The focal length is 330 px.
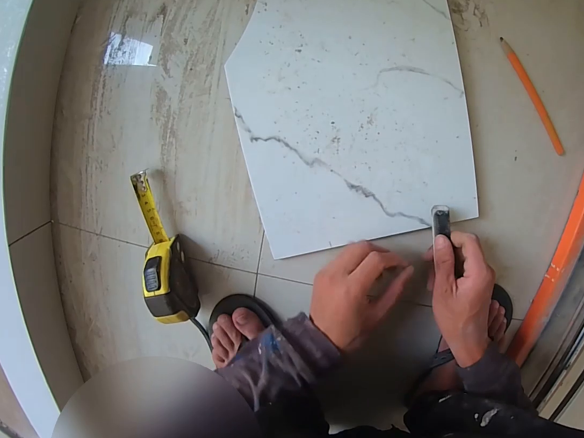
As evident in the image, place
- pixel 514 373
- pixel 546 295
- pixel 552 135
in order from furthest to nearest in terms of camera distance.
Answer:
1. pixel 546 295
2. pixel 552 135
3. pixel 514 373

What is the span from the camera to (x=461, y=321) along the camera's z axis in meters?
0.299

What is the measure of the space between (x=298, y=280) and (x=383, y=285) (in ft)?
0.355

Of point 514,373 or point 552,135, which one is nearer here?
point 514,373

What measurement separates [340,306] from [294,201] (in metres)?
0.127

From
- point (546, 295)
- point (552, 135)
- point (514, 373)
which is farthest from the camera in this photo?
point (546, 295)

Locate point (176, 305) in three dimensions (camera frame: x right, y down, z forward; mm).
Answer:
(-134, 92, 350)

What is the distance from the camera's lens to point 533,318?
0.373m

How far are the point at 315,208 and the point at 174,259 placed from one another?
17.3cm

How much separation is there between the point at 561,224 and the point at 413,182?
240mm

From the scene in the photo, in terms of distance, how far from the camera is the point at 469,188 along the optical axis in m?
0.333

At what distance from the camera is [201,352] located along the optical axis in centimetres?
44.8

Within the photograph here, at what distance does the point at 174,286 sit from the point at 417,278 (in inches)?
11.35

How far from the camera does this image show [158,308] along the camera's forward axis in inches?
13.46

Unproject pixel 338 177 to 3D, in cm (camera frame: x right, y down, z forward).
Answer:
(4.9, -4.4, 35.1)

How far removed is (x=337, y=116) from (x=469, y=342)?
0.912ft

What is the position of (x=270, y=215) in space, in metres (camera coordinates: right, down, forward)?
(-0.024, -0.004, 0.376)

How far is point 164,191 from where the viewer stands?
38.4 cm

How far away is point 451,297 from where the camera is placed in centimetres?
30.6

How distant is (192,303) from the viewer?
15.05 inches

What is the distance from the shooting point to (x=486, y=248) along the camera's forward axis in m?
0.366
